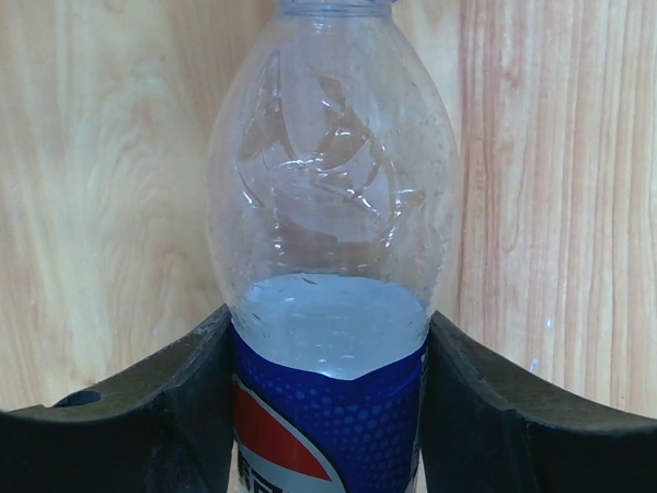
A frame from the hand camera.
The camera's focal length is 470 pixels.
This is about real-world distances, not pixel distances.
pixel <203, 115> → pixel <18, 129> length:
67 mm
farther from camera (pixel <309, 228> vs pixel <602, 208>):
pixel <602, 208>
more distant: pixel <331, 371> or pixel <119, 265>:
pixel <119, 265>
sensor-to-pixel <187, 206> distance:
161 mm
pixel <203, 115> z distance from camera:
153 mm
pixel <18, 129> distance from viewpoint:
163 mm
